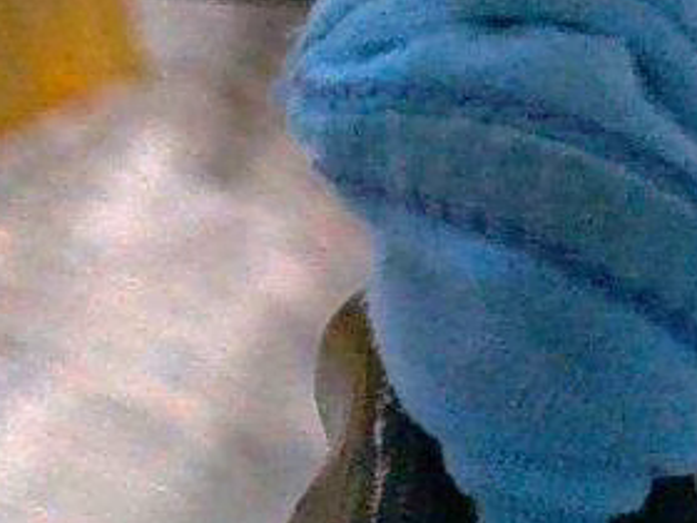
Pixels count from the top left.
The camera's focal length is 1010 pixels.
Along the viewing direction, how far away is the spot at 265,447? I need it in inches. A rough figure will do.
approximately 33 inches

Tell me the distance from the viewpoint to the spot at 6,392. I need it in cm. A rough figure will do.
approximately 86 centimetres

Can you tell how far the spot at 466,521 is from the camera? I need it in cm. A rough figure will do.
approximately 6 centimetres

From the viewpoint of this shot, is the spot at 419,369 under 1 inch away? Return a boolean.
false

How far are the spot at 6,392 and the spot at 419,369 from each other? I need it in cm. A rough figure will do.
approximately 86 centimetres

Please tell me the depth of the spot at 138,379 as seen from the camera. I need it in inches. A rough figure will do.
approximately 34 inches

